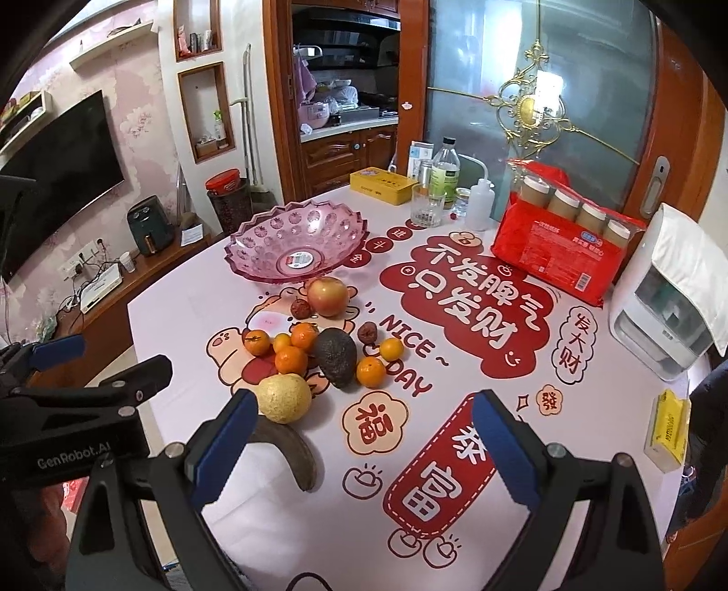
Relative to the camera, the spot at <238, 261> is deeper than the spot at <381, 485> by 190mm.
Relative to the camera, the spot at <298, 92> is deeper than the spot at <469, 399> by 684mm.
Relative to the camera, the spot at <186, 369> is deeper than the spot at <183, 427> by 63mm.
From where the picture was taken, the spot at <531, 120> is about 457mm away.
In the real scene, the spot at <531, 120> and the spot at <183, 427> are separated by 924mm, point to point.
